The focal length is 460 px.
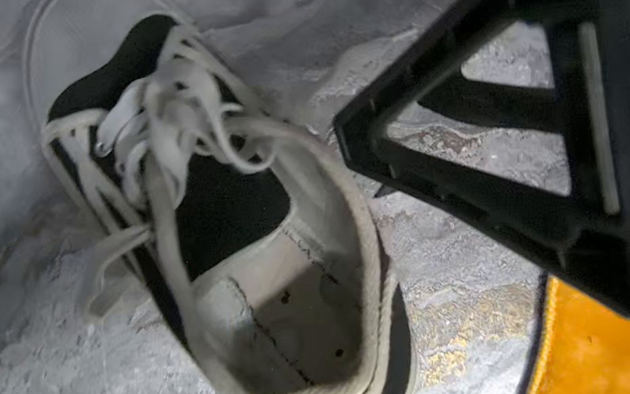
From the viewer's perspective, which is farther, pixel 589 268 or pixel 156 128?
pixel 156 128

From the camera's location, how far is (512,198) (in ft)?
0.39

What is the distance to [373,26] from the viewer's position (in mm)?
249

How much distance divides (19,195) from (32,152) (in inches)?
0.85

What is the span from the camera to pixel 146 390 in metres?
0.23

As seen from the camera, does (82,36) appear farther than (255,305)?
Yes

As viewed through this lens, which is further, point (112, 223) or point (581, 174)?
point (112, 223)

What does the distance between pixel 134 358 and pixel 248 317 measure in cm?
7.1

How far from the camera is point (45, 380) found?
0.23 m

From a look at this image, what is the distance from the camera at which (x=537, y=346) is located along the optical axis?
0.759 feet

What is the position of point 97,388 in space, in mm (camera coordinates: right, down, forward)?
(-106, 88, 227)

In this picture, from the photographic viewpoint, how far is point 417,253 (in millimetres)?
236

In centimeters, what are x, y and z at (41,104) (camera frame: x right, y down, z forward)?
(-13.5, -4.3, 23.6)

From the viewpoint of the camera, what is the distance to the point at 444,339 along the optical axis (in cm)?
23.1

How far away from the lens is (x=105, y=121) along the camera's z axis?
0.650 ft

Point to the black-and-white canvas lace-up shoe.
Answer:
(230, 221)

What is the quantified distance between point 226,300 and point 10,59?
16.6 cm

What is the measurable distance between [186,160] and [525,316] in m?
0.18
